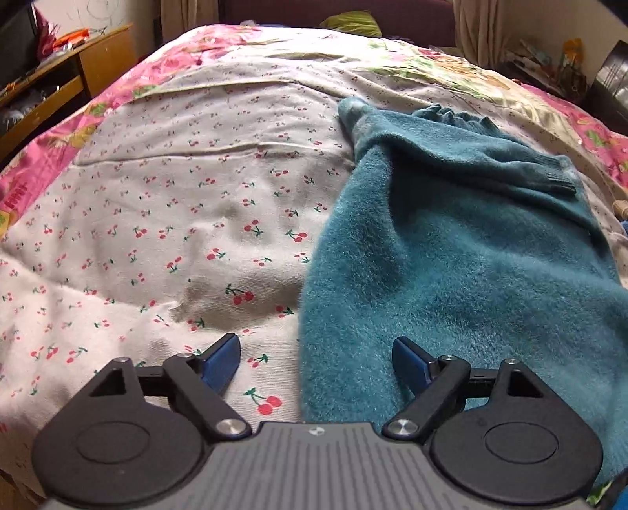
Would you say the surface at (510, 110) or the cherry-print bedspread at (176, 220) is farther from the camera?

surface at (510, 110)

Could you tell me how far apart the ribbed cuff at (557, 178) and the cherry-print bedspread at (176, 220) really are in millimetres? Number only.

490

Looking at this photo, would you say the ribbed cuff at (557, 178) is nearer to the camera than the surface at (214, 218)? Answer yes or no.

No

The surface at (540, 360) to the fuzzy teal sweater at (451, 251), how far in millimetres? Number only.

119

